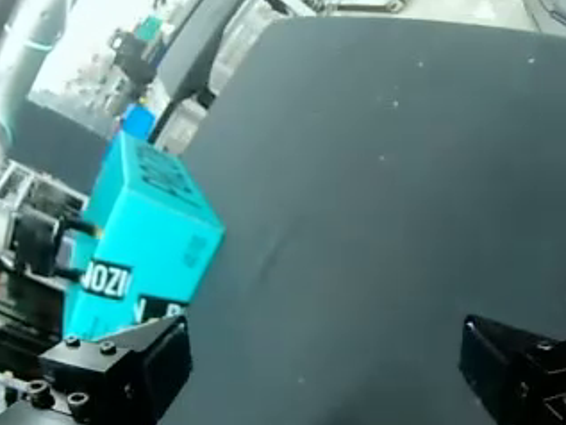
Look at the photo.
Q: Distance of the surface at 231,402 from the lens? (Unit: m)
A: The surface at 231,402 sits about 0.384 m away.
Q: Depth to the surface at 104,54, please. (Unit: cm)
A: 470.5 cm, roughly.
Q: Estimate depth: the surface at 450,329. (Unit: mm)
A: Estimated at 230 mm.
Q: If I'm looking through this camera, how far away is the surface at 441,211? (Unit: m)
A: Around 0.272 m.
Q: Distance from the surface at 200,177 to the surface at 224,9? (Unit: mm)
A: roughly 1005 mm
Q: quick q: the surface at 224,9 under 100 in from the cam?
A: yes
